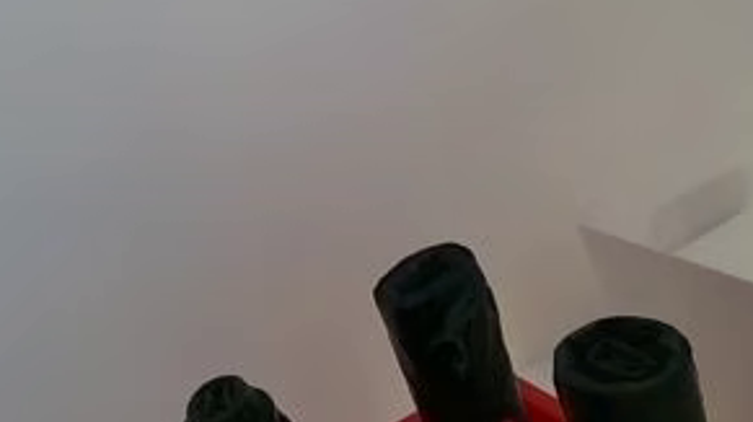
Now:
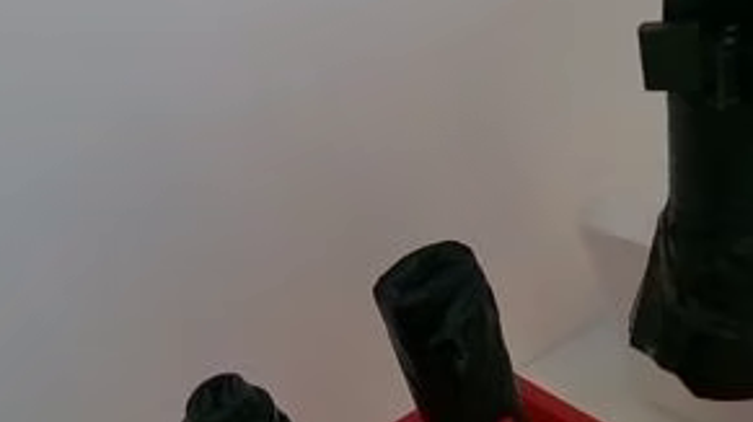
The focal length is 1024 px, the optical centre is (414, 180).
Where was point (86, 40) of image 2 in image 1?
[88, 42]
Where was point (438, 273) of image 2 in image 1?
[438, 275]
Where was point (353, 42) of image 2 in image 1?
[354, 45]
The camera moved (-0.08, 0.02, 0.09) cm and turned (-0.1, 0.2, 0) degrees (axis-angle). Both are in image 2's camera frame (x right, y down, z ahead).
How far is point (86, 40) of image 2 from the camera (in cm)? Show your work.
Match in image 1: (88, 42)
Lens distortion: small
Without the rotation = (88, 42) rotated by (0.1, -0.2, 0) degrees = (84, 40)
Shift in x = 84 - 86 = -2 px, too small to triangulate
Depth by eye ≈ 47.3 cm
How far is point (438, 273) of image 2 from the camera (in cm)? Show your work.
Match in image 1: (438, 275)
Lens distortion: small
Without the rotation = (438, 275) rotated by (0.1, -0.2, 0) degrees = (434, 273)
Shift in x = 434 - 438 = -4 px, too small to triangulate
Depth by eye ≈ 40.7 cm
